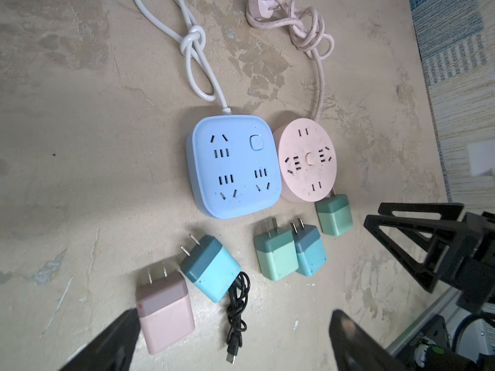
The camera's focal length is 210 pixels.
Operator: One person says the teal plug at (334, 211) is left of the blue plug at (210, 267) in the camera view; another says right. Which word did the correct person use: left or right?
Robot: Right.
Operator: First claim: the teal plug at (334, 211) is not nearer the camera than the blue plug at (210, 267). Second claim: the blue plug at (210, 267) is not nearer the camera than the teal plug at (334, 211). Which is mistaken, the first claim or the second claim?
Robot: The second claim.
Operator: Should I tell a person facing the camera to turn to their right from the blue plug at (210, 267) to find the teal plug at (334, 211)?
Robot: No.
